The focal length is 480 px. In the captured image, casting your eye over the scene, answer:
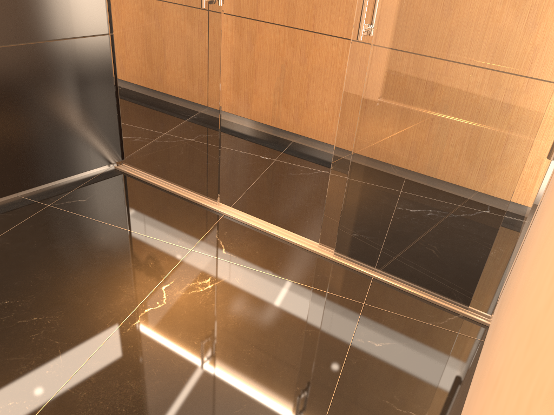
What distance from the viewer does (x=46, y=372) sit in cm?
195

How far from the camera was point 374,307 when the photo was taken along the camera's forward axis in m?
2.43

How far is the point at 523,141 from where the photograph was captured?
1.96 metres

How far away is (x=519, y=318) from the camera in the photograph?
3.94 feet

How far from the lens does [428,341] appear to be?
7.43 feet

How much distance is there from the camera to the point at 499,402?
97 centimetres

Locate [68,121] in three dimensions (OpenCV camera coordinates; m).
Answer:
(-1.32, -0.54, 3.04)

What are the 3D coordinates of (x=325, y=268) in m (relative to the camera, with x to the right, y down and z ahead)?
(0.27, 0.34, 2.67)

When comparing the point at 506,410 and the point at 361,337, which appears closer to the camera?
the point at 506,410

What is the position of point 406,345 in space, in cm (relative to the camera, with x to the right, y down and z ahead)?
(60, 64, 223)

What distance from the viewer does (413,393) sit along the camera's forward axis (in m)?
2.01

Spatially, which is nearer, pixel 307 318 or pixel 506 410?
pixel 506 410

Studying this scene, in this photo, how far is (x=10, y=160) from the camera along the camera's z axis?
2.86 metres

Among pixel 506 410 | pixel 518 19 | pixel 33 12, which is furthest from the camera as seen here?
pixel 33 12

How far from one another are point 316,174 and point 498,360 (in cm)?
244

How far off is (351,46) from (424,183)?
0.73 metres

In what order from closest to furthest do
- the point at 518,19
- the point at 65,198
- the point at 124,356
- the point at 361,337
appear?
the point at 518,19
the point at 124,356
the point at 361,337
the point at 65,198

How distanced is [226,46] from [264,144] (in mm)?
879

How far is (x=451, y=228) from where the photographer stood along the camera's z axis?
2287 mm

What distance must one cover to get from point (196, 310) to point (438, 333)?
3.85ft

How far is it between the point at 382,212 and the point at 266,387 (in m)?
1.04

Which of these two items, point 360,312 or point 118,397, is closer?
point 118,397

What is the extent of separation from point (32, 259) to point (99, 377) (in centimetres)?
92
